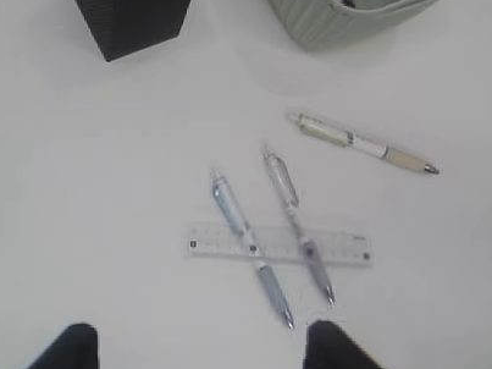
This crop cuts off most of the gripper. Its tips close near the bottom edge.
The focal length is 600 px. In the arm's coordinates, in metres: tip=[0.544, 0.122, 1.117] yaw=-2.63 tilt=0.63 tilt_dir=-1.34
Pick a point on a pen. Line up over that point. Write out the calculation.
Pen: pixel (224, 197)
Spot straight below the gripper: (101, 355)
Error right in the picture ≈ 0.094 m
Error up in the picture ≈ 0.127 m
Picture right, in the arm's axes = (cos(yaw), sin(yaw)) = (cos(-2.63), sin(-2.63)) = (-0.872, -0.490)
Picture up, in the arm's axes = (-sin(yaw), cos(yaw)) = (0.490, -0.872)
Move = error right × picture right + error up × picture up = 0.094 × (-0.872, -0.490) + 0.127 × (0.490, -0.872) = (-0.020, -0.157) m
New position = tip + move = (0.544, 0.122) + (-0.020, -0.157) = (0.524, -0.035) m
Distance to move = √((-0.020)² + (-0.157)²) = 0.158 m
Already lined up (within 0.02 m)? 0.158 ≥ 0.02, so no
